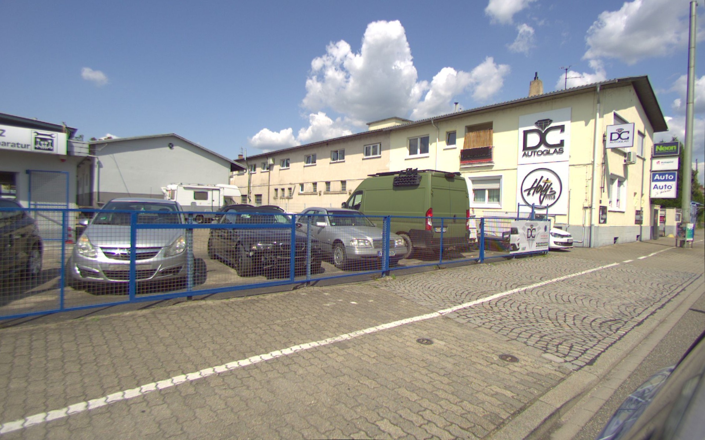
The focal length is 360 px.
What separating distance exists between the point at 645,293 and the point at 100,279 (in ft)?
31.2

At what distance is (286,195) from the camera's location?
123 ft

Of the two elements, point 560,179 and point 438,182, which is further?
point 560,179

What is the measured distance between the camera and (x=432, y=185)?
10136 millimetres

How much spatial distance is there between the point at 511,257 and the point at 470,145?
11418mm

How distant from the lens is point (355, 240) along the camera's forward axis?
8.39 meters

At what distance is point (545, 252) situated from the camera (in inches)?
522

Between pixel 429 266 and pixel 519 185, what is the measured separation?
41.9ft

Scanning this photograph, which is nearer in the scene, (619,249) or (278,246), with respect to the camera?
(278,246)

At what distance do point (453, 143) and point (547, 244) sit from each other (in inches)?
433

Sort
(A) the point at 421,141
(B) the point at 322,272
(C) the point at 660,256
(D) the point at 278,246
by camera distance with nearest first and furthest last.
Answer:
1. (D) the point at 278,246
2. (B) the point at 322,272
3. (C) the point at 660,256
4. (A) the point at 421,141

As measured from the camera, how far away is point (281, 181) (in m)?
38.4

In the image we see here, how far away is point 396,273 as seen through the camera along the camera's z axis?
26.7ft

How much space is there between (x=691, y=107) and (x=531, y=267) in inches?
655

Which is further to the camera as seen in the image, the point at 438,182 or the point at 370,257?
the point at 438,182

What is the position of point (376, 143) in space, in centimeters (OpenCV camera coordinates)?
(223, -530, 2794)

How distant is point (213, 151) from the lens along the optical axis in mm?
33534

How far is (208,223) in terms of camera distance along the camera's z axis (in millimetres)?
5202

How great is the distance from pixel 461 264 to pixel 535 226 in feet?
13.9

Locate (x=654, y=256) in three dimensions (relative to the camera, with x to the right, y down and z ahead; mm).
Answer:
(11889, 1499, 14109)

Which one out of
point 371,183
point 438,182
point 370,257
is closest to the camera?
point 370,257

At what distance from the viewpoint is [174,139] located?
31.7 m

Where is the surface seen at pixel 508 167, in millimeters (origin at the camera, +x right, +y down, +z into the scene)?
(8786, -2555, 19950)
